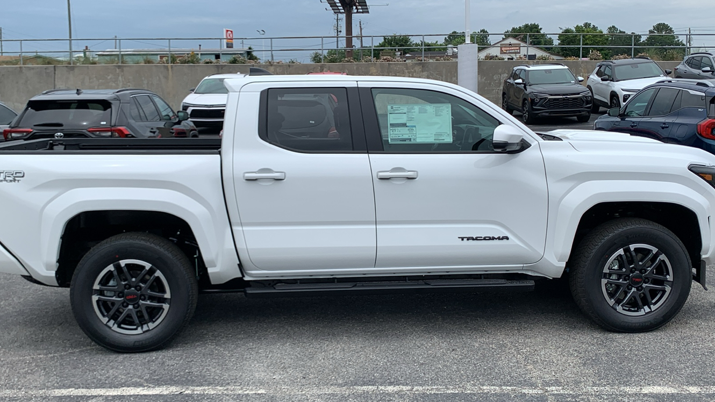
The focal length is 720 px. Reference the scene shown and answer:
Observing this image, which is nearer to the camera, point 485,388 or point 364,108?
point 485,388

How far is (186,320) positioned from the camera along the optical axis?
4.86 meters

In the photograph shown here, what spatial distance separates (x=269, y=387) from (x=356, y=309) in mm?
1610

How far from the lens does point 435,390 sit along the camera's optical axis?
13.7ft

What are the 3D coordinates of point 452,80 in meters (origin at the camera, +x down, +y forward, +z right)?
(-4.72, 28.36, 3.75)

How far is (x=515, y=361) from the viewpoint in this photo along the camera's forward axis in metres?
4.64

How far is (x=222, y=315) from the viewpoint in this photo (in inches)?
225

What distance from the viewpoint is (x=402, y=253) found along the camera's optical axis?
4906 mm

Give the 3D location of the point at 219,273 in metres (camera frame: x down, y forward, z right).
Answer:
(0.49, 4.86, -0.94)

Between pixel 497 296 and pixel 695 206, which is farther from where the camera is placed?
pixel 497 296

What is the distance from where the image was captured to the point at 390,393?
4161 mm

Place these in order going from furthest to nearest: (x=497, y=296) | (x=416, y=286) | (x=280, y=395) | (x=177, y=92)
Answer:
(x=177, y=92) > (x=497, y=296) > (x=416, y=286) > (x=280, y=395)

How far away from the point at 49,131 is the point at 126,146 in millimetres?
4905

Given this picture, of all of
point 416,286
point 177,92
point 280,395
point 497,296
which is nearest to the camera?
point 280,395

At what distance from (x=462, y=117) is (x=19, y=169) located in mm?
2978

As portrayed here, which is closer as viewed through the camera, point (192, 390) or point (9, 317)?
point (192, 390)

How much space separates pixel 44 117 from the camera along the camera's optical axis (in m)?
9.79

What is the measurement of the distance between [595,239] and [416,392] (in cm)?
177

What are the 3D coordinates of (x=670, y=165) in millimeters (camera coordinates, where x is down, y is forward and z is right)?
(-245, 5013, 2179)

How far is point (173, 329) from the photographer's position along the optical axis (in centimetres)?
482

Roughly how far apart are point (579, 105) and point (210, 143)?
15851mm

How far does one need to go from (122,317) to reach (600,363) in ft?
10.3

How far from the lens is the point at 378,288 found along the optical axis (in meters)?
4.93
